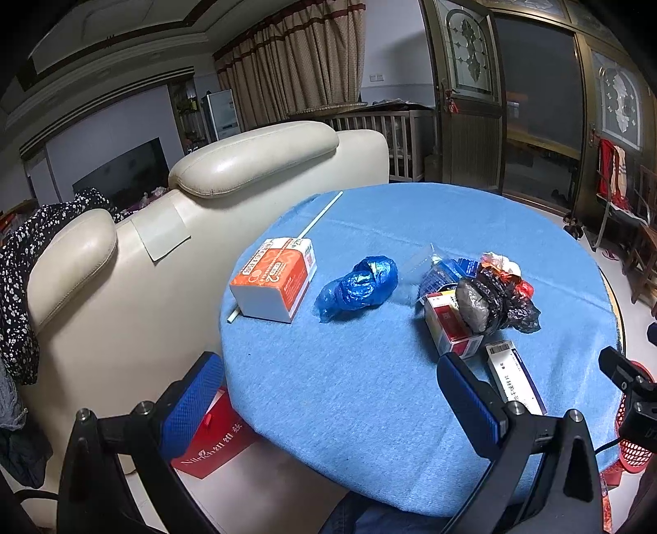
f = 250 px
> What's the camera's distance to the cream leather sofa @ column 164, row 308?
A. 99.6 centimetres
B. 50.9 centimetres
B.
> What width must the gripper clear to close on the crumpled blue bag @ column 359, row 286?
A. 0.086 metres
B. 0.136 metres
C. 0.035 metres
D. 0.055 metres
D.
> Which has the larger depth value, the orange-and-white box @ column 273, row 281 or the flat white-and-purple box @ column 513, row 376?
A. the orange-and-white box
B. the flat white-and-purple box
A.
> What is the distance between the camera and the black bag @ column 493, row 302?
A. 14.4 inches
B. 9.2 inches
B.
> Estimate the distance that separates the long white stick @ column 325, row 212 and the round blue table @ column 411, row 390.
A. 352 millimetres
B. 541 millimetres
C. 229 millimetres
B.
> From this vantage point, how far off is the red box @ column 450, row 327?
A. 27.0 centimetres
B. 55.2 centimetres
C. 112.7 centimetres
A.
